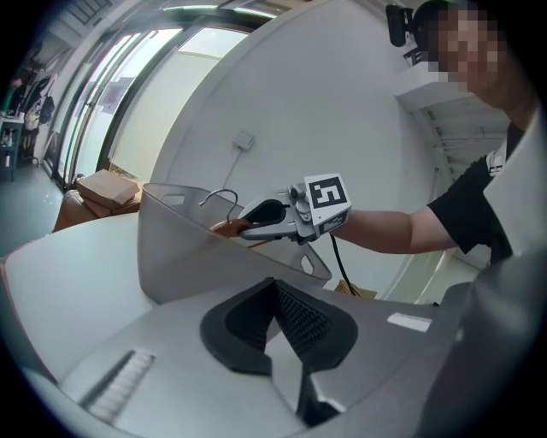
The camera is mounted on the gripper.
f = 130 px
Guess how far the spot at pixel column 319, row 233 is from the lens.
8.5 in
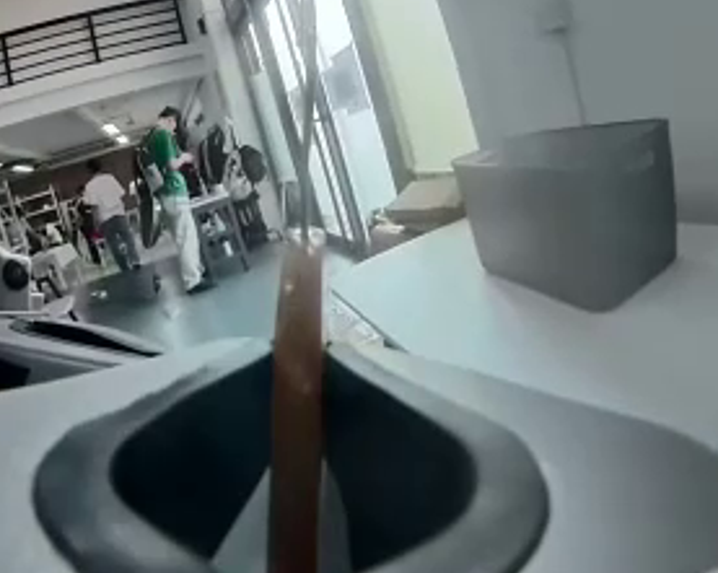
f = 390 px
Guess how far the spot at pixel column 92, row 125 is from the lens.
169.1 in
